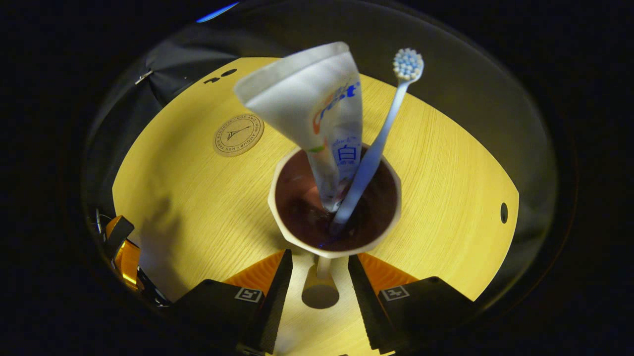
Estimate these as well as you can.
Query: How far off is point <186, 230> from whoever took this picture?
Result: About 16.3 cm
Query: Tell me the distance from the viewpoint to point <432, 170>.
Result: About 18.5 cm
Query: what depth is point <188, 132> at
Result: About 23.3 cm
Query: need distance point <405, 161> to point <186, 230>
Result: About 33.3 cm
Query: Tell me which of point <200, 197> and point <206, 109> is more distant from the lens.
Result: Point <206, 109>
